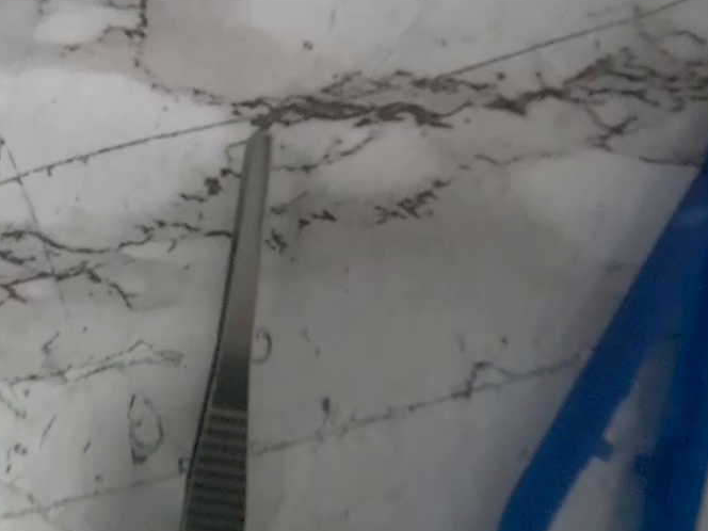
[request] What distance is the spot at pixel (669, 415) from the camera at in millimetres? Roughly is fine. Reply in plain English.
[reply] Roughly 130 mm.
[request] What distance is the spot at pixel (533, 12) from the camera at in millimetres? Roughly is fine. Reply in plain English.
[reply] Roughly 126 mm.
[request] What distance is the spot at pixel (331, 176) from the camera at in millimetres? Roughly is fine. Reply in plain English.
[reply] Roughly 119 mm.
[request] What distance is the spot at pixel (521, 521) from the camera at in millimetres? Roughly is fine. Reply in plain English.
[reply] Roughly 126 mm.
